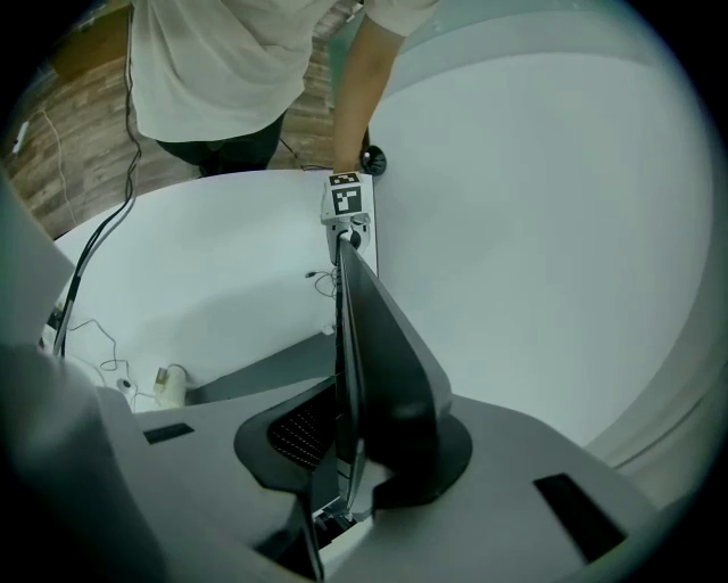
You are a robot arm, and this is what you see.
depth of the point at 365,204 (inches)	12
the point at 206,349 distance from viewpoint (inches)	17
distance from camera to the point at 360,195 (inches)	11
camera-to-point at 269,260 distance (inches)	19
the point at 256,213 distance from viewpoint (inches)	17
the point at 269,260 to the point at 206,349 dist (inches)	14
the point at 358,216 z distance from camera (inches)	13
